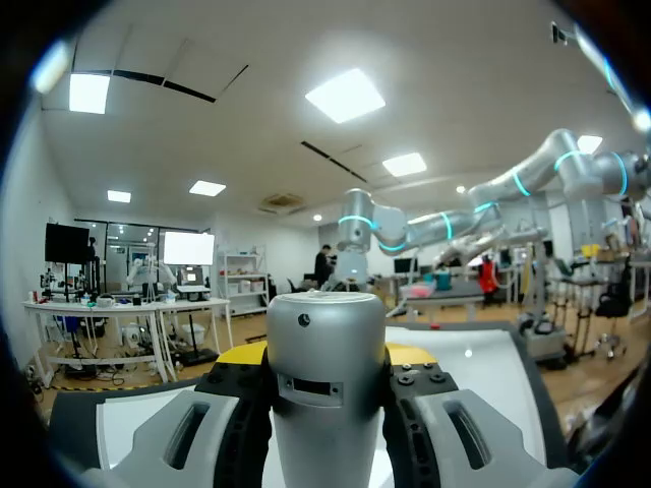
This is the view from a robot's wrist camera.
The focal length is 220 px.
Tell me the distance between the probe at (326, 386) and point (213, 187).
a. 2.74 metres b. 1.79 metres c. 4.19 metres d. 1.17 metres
c
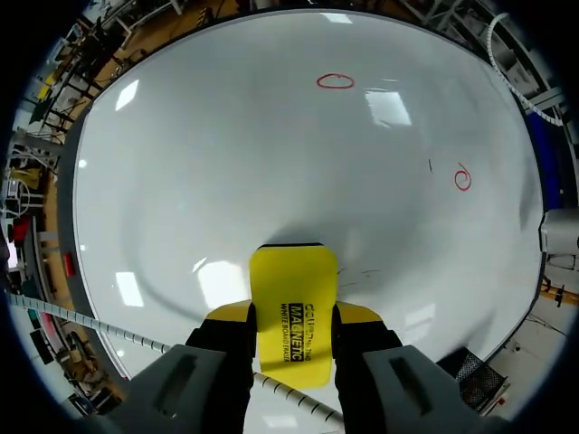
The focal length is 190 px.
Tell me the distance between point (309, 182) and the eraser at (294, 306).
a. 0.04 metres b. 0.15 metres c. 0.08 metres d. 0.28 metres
c
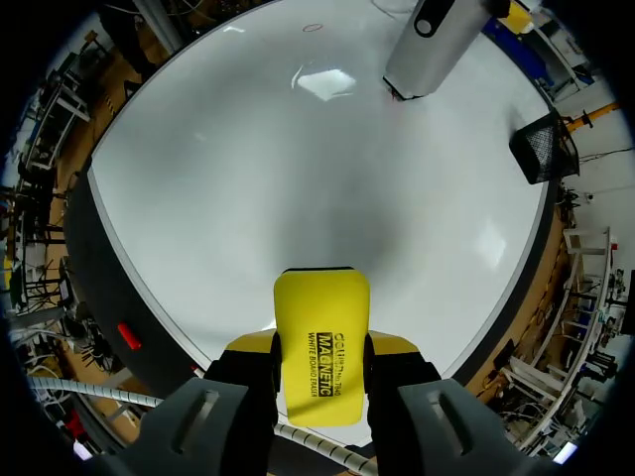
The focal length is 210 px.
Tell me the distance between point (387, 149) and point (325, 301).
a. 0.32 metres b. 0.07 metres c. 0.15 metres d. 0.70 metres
c
